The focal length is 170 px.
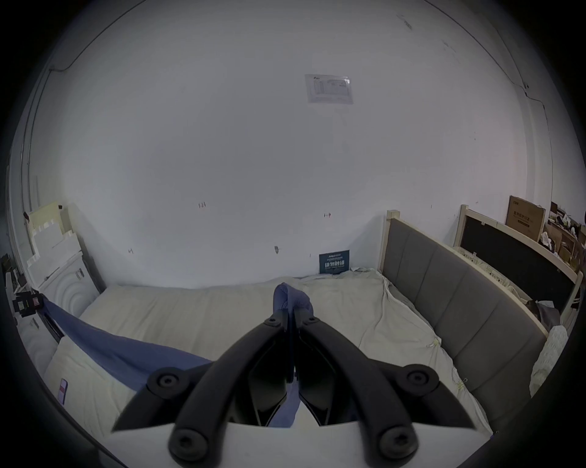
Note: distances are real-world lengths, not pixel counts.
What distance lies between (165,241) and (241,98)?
847mm

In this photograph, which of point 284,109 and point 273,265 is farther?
point 273,265

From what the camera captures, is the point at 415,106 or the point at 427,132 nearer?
the point at 415,106

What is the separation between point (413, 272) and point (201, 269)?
106.7cm

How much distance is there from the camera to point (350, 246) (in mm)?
932

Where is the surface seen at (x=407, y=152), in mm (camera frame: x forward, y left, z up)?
(761, -634, 459)

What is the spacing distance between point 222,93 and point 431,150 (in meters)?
1.200

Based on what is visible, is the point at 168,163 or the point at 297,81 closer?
the point at 297,81

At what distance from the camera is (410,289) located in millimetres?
619

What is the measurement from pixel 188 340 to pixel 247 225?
59.6 cm

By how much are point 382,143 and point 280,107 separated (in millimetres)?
533

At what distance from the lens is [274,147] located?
71.4 centimetres

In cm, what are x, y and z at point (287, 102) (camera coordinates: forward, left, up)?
(63.9, 2.6, 59.8)

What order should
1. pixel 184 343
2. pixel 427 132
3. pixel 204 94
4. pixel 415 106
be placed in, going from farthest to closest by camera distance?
pixel 427 132
pixel 415 106
pixel 204 94
pixel 184 343

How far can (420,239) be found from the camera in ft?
1.876

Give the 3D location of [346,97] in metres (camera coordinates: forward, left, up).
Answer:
(0.641, -0.258, 0.666)

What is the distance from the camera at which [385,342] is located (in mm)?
467

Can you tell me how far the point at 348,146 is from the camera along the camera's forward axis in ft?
2.421

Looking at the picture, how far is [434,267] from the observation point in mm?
482

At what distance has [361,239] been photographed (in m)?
0.925

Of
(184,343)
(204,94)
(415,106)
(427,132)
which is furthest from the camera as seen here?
(427,132)

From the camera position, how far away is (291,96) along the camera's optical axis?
0.628 metres

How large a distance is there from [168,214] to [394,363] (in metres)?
1.173
